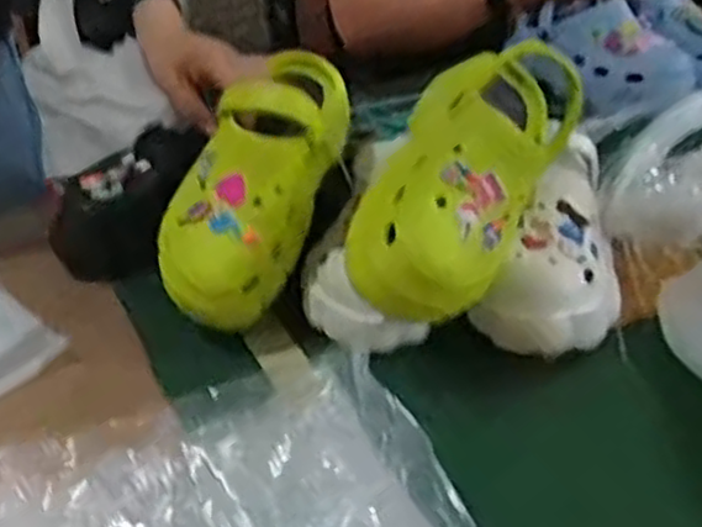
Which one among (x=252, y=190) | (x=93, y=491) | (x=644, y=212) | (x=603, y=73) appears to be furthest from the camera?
(x=603, y=73)

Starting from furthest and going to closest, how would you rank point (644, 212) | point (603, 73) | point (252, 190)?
point (603, 73), point (644, 212), point (252, 190)

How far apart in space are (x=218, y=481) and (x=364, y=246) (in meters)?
0.206

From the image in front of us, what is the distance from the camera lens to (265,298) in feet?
2.528

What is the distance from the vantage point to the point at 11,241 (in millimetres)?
1026

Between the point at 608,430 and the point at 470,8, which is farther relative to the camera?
the point at 470,8

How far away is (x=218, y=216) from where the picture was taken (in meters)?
0.731

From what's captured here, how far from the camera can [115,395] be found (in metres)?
0.742

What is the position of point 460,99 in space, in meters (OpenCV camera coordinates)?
(0.089, -0.137, 0.745)

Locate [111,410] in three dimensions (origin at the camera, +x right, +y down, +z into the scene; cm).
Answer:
(-20.5, 12.6, 72.6)

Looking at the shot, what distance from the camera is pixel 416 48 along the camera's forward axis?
1392 millimetres

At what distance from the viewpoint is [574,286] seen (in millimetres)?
777

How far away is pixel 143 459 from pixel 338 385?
155 mm

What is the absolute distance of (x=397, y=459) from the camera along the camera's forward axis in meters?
0.593

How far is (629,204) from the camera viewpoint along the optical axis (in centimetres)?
96.4

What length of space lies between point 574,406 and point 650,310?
12.8 cm

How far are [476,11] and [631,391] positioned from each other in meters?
0.726

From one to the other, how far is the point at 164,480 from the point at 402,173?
293 mm

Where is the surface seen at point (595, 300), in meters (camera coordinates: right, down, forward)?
(0.207, 0.032, 0.794)

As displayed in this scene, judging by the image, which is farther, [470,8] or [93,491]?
[470,8]

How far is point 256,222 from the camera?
736 millimetres

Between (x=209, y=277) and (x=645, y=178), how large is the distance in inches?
18.64

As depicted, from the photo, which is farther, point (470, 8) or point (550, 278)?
point (470, 8)
